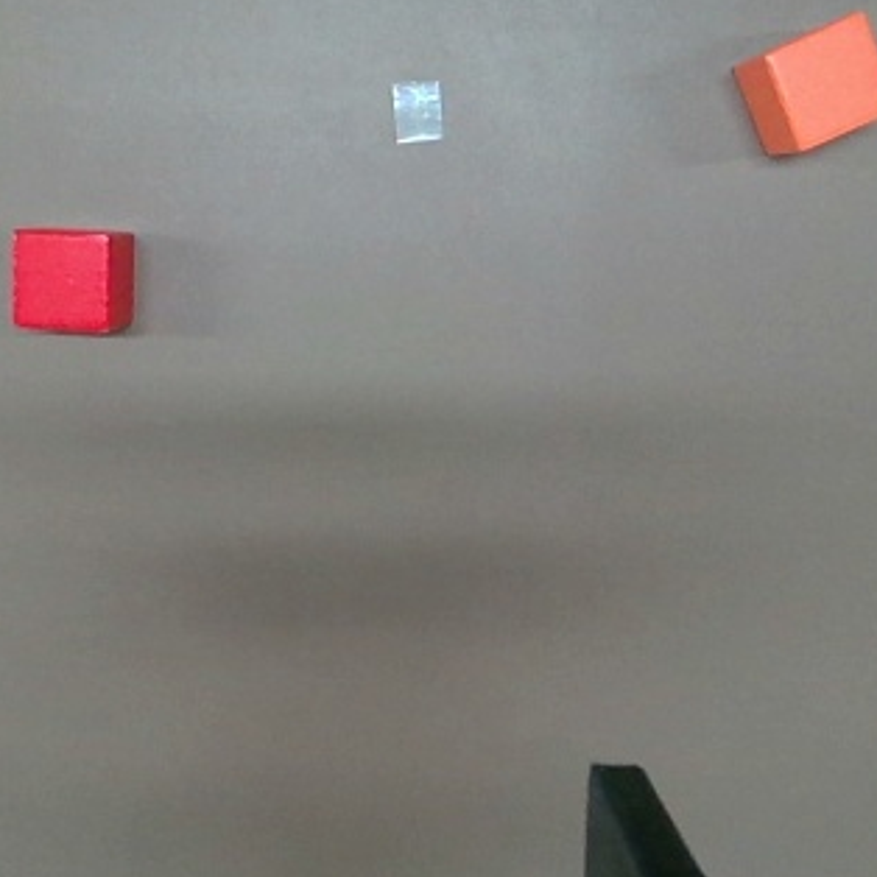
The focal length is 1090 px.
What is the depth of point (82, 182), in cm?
57.4
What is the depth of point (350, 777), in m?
0.618
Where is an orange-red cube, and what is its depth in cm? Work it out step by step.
Position in the image: (819, 87)
Edges: (796, 41), (838, 135)
Size in pixels = sqrt((838 - 796)^2 + (135 - 41)^2) = 103 px
Real size ≈ 4.8 cm
Distance = focal length * real size / size in pixels = 1090 * 4.8 / 103 = 50.8 cm
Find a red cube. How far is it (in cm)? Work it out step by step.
Position in the image: (68, 272)
Edges: (12, 282), (132, 282)
Size in pixels = 132 - 12 = 120 px
Real size ≈ 5.9 cm
Distance = focal length * real size / size in pixels = 1090 * 5.9 / 120 = 53.6 cm
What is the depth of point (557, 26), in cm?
55.1
